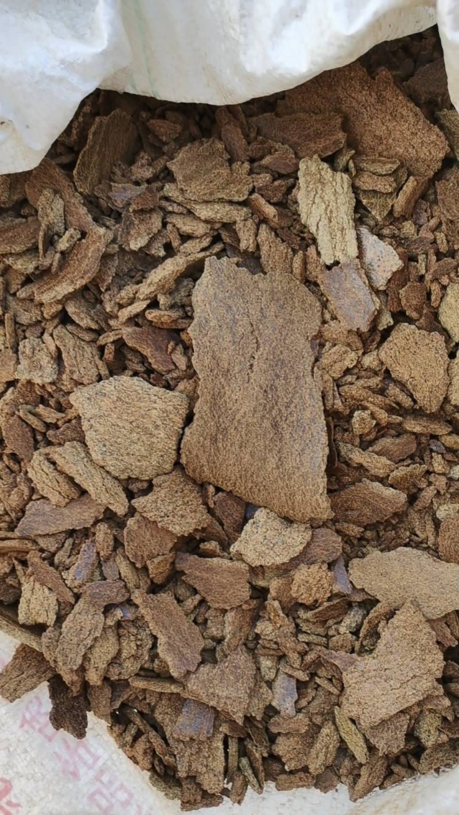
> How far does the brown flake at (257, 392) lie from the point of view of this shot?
About 39.2 cm
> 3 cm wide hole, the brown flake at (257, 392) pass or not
No
